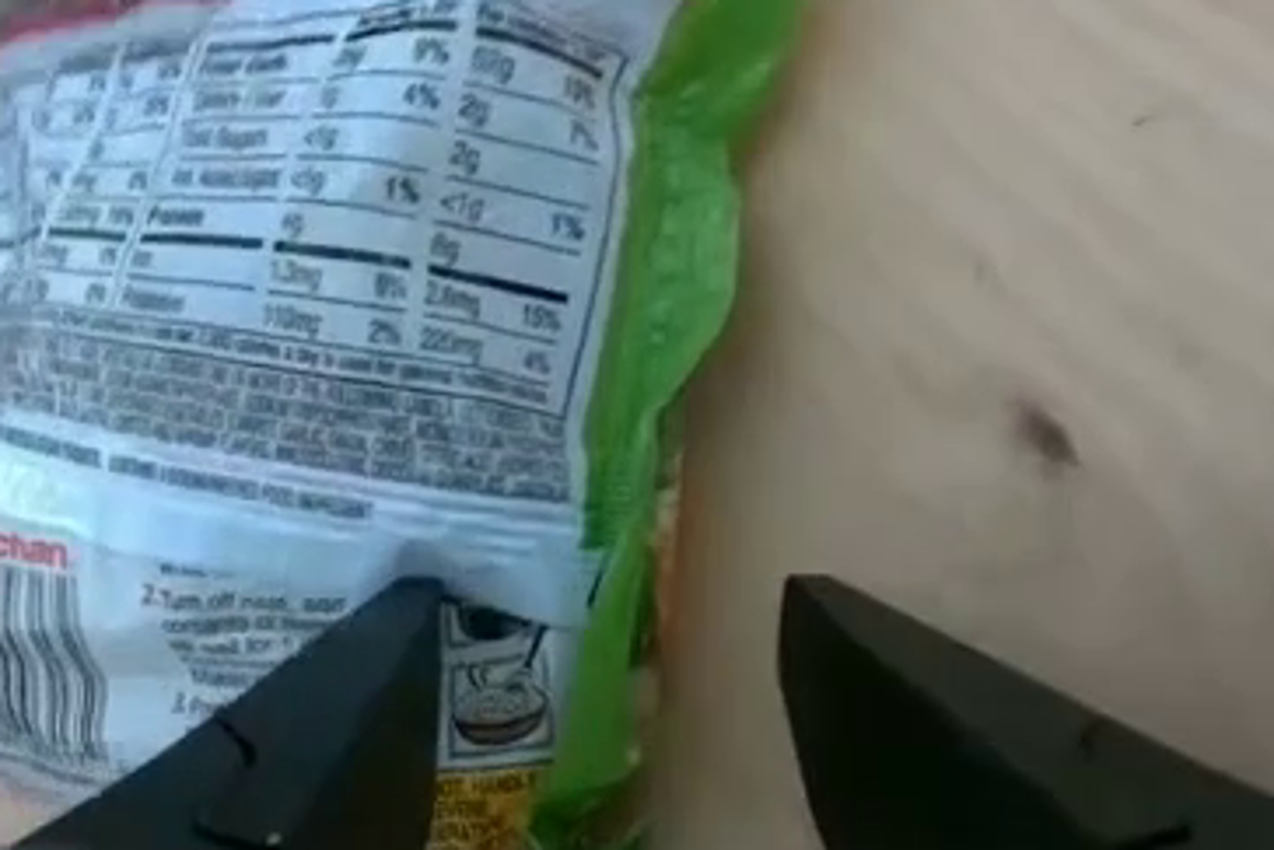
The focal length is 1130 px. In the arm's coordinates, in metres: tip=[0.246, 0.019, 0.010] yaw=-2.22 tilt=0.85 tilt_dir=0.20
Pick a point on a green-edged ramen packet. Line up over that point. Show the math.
Green-edged ramen packet: pixel (288, 348)
Going straight down, the gripper lands at: (607, 619)
Error right in the picture ≈ -0.020 m
Error up in the picture ≈ 0.026 m
Picture right, in the arm's axes = (cos(yaw), sin(yaw)) = (cos(-2.22), sin(-2.22)) = (-0.605, -0.797)
Picture up, in the arm's axes = (-sin(yaw), cos(yaw)) = (0.797, -0.605)
Move = error right × picture right + error up × picture up = -0.020 × (-0.605, -0.797) + 0.026 × (0.797, -0.605) = (0.033, 0.000) m
Goal = tip + move = (0.246, 0.019) + (0.033, 0.000) = (0.279, 0.019) m
Distance to move = √(0.033² + 0.000²) = 0.033 m
Already lined up (within 0.02 m)? 0.033 ≥ 0.02, so no
